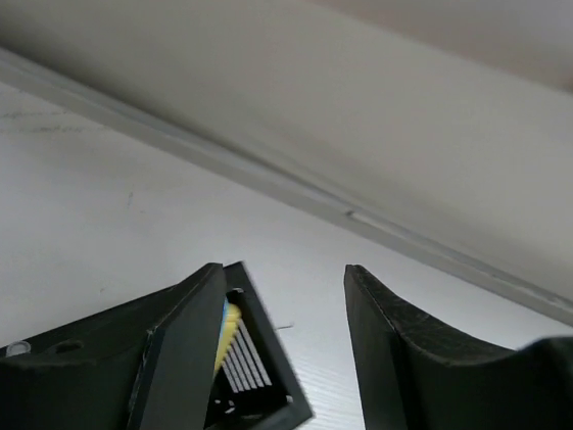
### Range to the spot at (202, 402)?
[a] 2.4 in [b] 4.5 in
b

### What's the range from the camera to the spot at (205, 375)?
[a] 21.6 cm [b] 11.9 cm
b

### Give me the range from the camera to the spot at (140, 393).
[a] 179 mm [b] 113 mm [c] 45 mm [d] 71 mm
d

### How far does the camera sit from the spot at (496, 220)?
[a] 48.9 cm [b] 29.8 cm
a

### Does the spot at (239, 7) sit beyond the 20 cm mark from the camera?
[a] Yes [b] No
a

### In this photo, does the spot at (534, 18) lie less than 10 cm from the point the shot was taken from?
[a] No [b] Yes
a

